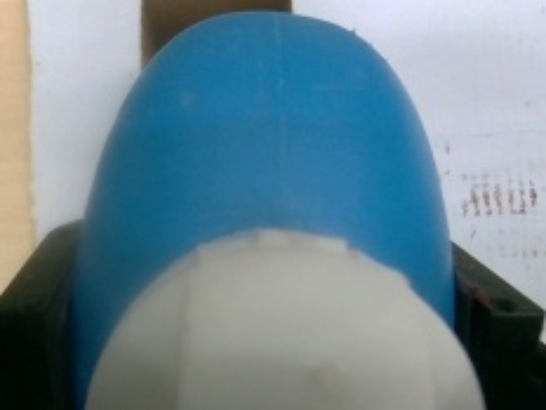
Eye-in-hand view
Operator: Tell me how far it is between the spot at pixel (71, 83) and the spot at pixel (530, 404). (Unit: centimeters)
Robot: 48 cm
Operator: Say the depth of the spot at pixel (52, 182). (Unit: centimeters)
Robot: 48 cm
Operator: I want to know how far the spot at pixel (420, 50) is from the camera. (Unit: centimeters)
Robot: 51 cm
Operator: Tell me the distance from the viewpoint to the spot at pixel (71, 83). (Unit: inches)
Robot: 19 in
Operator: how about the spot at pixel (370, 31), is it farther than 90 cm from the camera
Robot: no
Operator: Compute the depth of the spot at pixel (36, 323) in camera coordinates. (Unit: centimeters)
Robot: 7 cm
